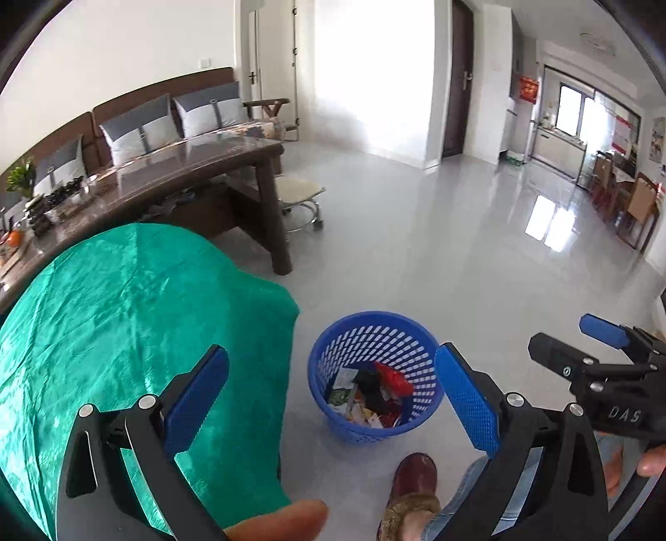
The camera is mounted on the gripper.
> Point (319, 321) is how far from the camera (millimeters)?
807 mm
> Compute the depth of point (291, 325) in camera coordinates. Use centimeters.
34.1 cm
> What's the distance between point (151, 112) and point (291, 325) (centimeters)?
203.1 cm
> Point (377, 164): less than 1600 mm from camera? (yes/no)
no
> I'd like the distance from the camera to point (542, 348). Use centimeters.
11.6 cm
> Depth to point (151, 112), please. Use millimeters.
1223 mm
